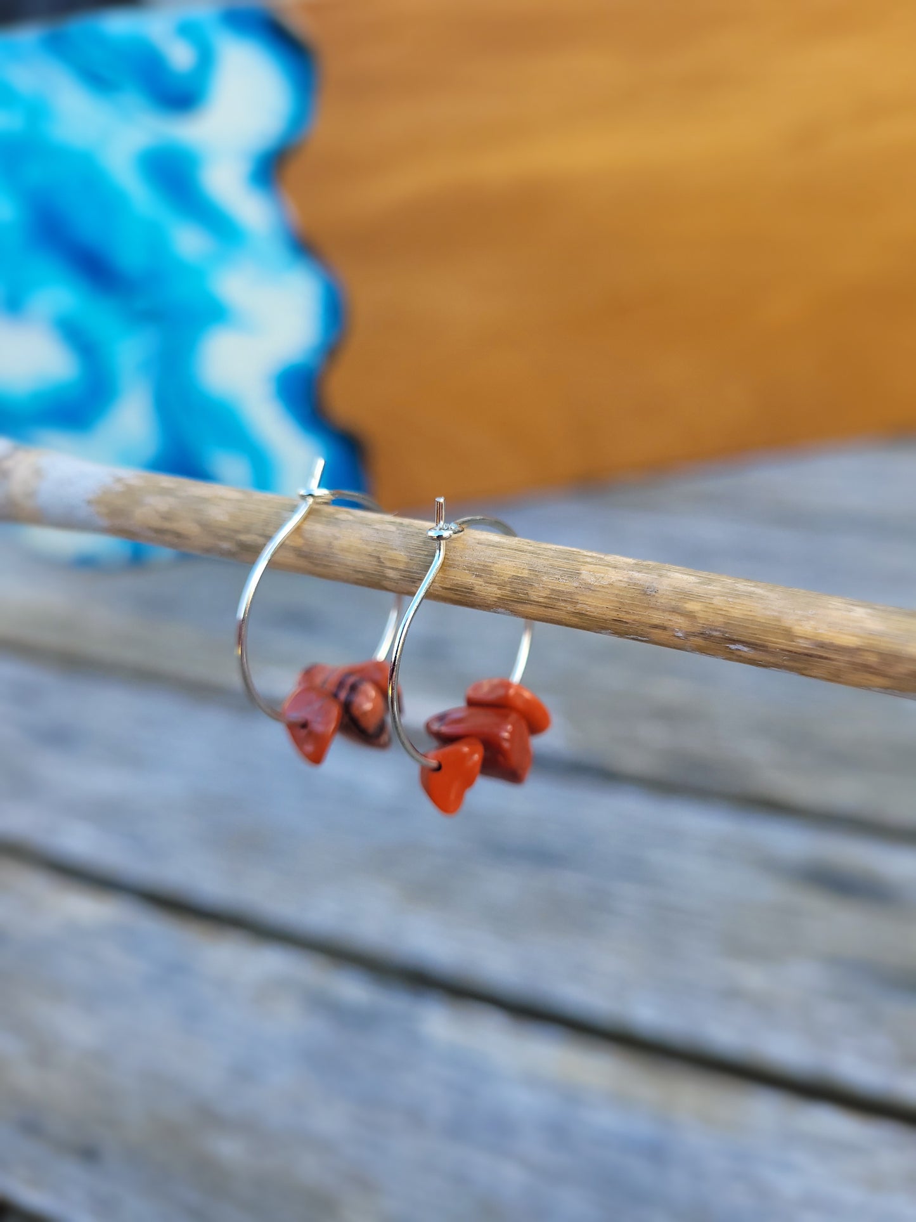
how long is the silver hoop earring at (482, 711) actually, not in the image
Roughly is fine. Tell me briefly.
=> Roughly 0.03 metres.
